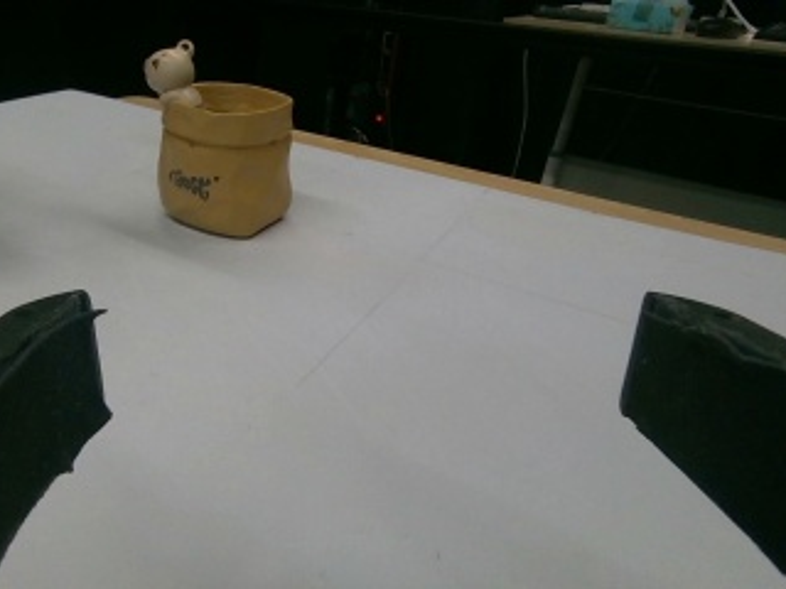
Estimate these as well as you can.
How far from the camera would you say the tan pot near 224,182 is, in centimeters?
It's roughly 30.7 cm from the lens.
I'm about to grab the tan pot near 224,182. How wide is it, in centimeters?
The tan pot near 224,182: about 7.7 cm.
